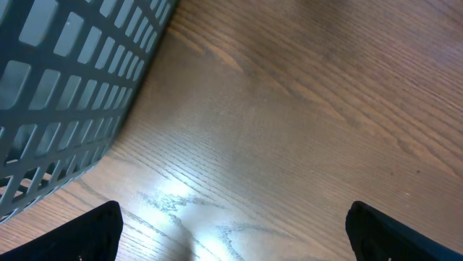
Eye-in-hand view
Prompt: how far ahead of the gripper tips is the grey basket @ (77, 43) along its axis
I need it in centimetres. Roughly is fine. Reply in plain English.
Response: Approx. 9cm.

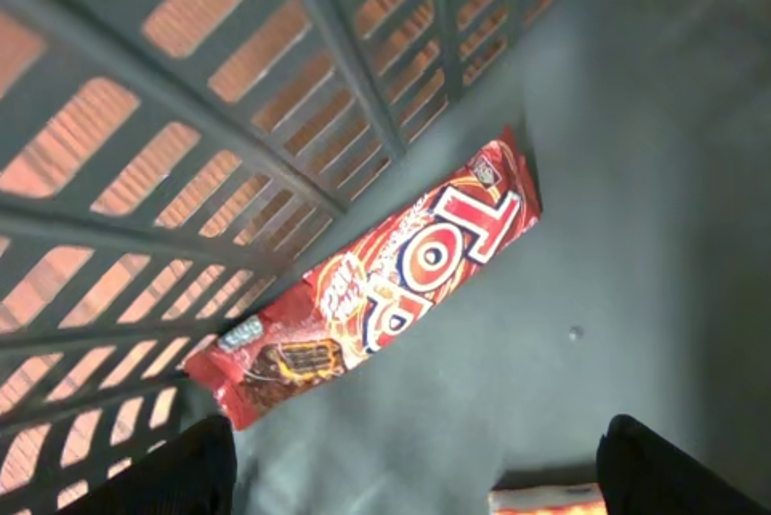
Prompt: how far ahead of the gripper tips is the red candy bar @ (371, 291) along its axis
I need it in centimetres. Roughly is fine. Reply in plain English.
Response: Approx. 13cm.

